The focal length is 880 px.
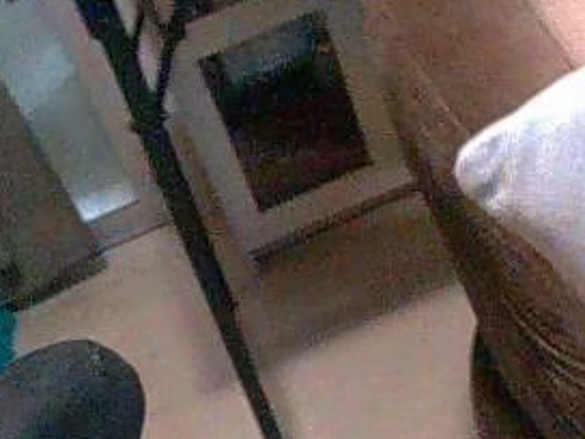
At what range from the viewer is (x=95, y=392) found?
8.7 centimetres

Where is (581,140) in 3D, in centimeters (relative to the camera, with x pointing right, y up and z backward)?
(9.7, 2.6, -29.4)

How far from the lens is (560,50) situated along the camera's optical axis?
50.0 centimetres

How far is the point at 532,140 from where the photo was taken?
30.9cm

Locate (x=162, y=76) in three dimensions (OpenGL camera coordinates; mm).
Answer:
(-146, 159, -1031)

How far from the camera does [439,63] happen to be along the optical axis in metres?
0.519

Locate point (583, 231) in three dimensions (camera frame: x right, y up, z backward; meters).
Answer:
(0.098, -0.004, -0.293)

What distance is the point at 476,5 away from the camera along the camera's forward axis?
1.752 feet

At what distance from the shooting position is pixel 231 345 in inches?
40.64

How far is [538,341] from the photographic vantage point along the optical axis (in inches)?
18.68

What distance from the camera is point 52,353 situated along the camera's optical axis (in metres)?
0.093

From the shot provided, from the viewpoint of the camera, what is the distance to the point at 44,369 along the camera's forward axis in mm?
87
